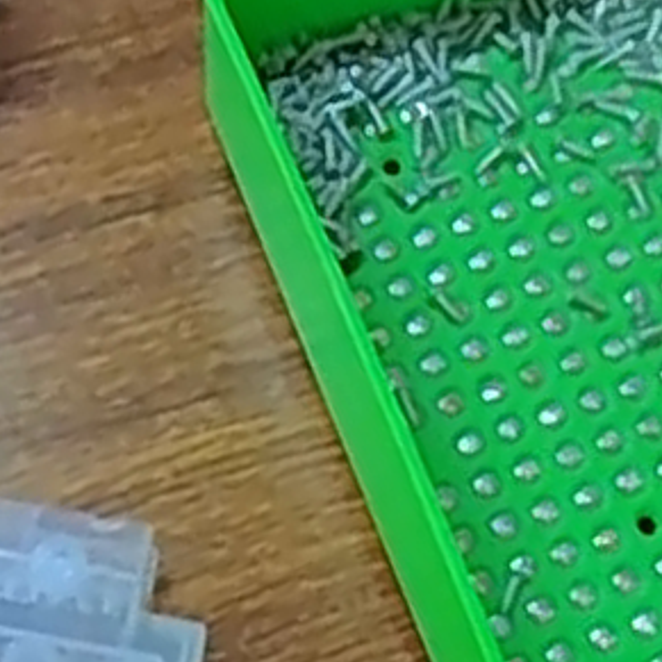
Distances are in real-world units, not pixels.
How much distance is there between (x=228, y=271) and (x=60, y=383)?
3.5 cm

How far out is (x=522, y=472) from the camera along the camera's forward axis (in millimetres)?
244

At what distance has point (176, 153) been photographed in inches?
10.63

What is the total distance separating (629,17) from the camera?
27.5cm

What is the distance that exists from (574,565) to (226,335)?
68mm

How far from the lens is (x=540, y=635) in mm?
235

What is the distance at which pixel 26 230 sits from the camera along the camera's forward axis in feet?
0.853

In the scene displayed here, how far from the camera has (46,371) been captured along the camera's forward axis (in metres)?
0.252

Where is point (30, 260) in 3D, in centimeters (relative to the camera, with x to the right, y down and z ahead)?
(-5.1, -1.2, 25.8)

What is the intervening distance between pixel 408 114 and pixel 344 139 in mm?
12

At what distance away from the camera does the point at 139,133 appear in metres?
0.271

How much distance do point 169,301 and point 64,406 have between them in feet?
0.084

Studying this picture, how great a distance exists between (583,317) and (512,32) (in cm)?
5.2

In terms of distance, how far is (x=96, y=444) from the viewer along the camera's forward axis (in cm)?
24.9

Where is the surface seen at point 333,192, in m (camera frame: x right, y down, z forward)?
(0.000, -0.022, 0.255)

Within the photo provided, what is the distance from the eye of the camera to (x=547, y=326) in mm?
254

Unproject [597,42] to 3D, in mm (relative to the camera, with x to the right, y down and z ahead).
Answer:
(45, -49, 273)
